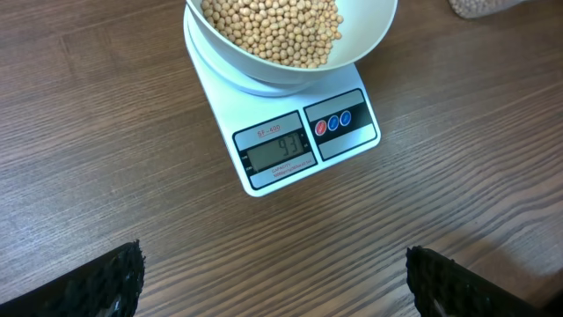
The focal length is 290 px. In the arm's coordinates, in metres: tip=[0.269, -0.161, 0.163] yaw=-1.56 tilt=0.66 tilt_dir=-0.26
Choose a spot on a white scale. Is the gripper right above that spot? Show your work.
White scale: at (296, 128)
Spot straight below the gripper: (242, 228)
Gap right in the image ≈ 0.046 m
Gap up in the image ≈ 0.093 m
Image right, in the arm's axes = (cos(yaw), sin(yaw)) = (cos(-1.56), sin(-1.56)) = (0.011, -1.000)
Image up, in the arm's axes = (-sin(yaw), cos(yaw)) = (1.000, 0.011)
Move = gap right × image right + gap up × image up = 0.046 × (0.011, -1.000) + 0.093 × (1.000, 0.011) = (0.094, -0.045) m
New position = tip + move = (0.269, -0.161) + (0.094, -0.045) = (0.363, -0.206) m
Length of the move = √(0.094² + (-0.045)²) = 0.104 m
Lined up (within 0.02 m)? 0.104 ≥ 0.02, so no
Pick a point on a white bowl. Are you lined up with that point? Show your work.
White bowl: at (368, 14)
Spot straight below the gripper: (242, 228)
Gap right in the image ≈ 0.095 m
Gap up in the image ≈ 0.180 m
Image right, in the arm's axes = (cos(yaw), sin(yaw)) = (cos(-1.56), sin(-1.56)) = (0.011, -1.000)
Image up, in the arm's axes = (-sin(yaw), cos(yaw)) = (1.000, 0.011)
Move = gap right × image right + gap up × image up = 0.095 × (0.011, -1.000) + 0.180 × (1.000, 0.011) = (0.181, -0.093) m
New position = tip + move = (0.269, -0.161) + (0.181, -0.093) = (0.450, -0.254) m
Length of the move = √(0.181² + (-0.093)²) = 0.203 m
Lined up (within 0.02 m)? 0.203 ≥ 0.02, so no
